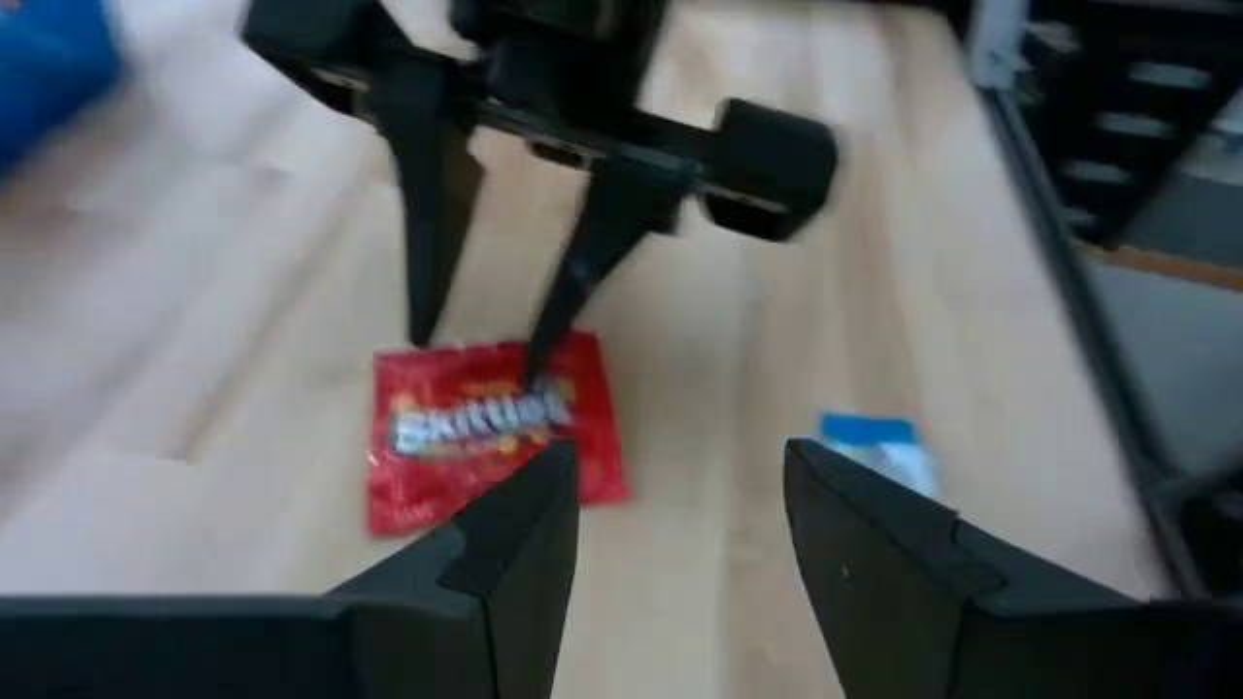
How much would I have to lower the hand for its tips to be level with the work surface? Around 93 millimeters
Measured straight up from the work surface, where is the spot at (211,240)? Around 0 millimeters
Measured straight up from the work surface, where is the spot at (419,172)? Around 70 millimeters
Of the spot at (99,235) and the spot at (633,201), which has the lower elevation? The spot at (99,235)
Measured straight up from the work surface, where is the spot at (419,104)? Around 89 millimeters
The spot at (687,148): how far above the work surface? Around 80 millimeters
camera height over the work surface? Around 190 millimeters
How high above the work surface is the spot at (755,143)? Around 92 millimeters
